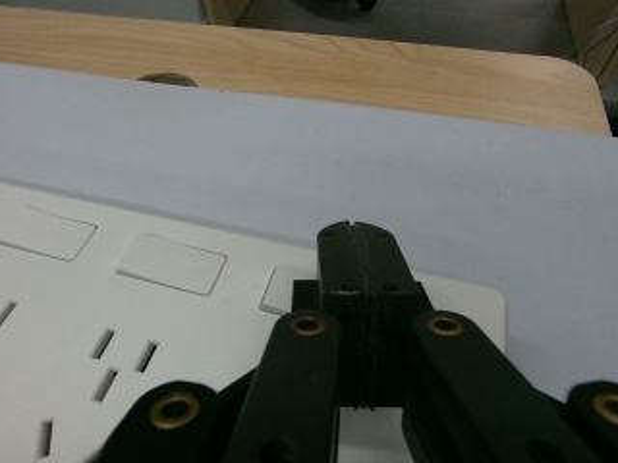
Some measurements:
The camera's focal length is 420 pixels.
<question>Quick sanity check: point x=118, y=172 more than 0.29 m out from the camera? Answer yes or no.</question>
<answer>no</answer>
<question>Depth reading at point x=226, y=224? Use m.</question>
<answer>0.161 m</answer>
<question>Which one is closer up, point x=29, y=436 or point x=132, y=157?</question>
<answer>point x=29, y=436</answer>
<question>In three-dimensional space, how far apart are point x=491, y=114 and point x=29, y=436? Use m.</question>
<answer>0.234 m</answer>
